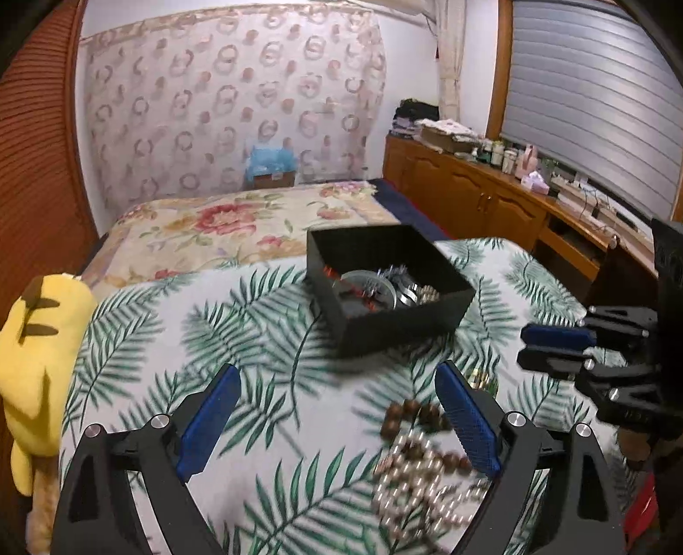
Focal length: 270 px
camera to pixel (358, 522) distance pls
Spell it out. eleven centimetres
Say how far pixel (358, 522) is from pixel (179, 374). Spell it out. eighteen centimetres
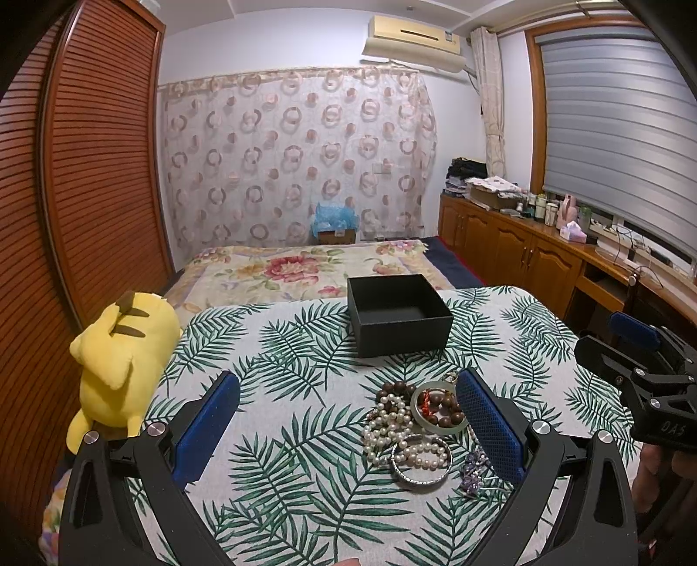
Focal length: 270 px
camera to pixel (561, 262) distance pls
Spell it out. one hundred eight centimetres
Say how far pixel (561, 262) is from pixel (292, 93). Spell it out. two hundred sixteen centimetres
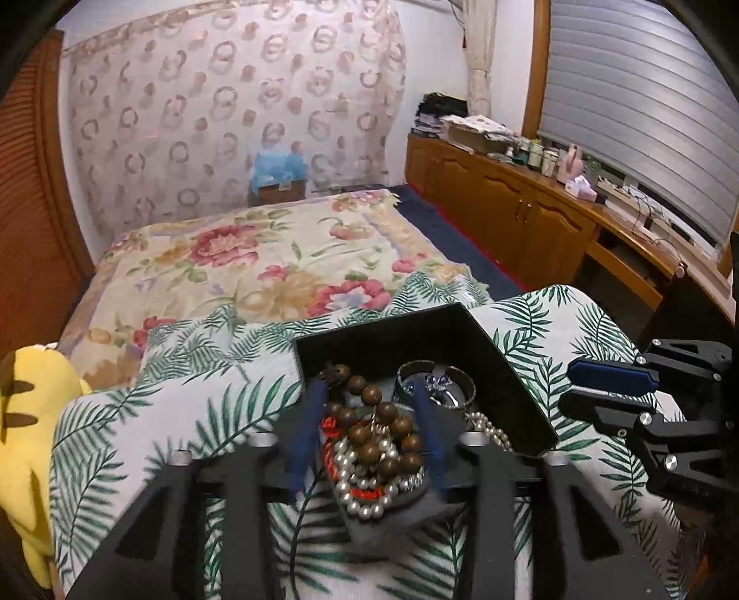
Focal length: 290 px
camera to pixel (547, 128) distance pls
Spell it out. one hundred thirty centimetres
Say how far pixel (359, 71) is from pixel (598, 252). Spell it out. one hundred seventy-five centimetres
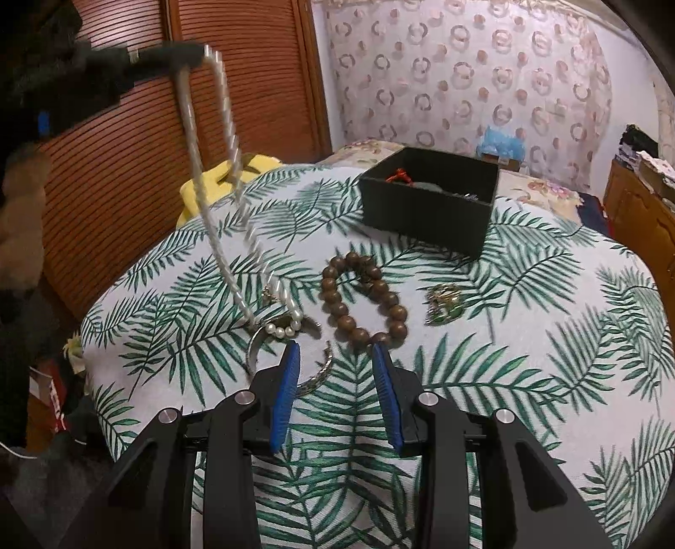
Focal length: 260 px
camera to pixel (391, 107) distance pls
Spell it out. one hundred seventy-three centimetres
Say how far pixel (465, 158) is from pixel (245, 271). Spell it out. twenty-eight centimetres
